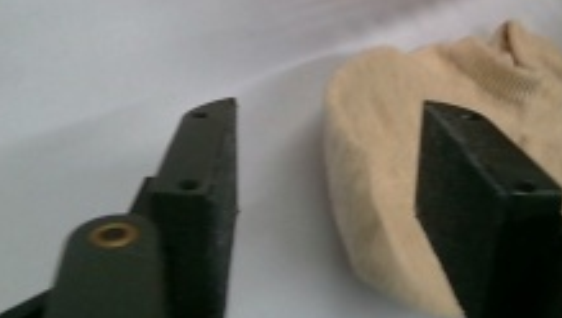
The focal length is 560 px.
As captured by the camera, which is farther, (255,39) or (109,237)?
(255,39)

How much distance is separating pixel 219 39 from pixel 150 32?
0.066 feet

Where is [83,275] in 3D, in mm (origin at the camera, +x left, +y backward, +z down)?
(23, -64, 13)

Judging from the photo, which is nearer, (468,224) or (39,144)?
(468,224)

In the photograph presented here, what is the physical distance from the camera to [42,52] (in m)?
0.131

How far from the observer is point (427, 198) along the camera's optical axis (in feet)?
0.336

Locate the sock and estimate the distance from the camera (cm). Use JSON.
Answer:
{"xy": [386, 155], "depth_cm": 14.7}

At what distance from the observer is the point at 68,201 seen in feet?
0.386

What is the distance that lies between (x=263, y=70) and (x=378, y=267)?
0.067m

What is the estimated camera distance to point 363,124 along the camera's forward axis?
147 millimetres

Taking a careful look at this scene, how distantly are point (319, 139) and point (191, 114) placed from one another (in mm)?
64

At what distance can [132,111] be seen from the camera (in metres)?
0.135

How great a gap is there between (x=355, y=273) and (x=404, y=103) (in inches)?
2.09

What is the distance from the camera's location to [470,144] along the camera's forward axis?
89 millimetres

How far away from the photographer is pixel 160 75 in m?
0.143

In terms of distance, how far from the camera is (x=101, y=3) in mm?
146

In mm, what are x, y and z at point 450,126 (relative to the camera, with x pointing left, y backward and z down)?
(-29, -94, -6)

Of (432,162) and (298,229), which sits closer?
(432,162)
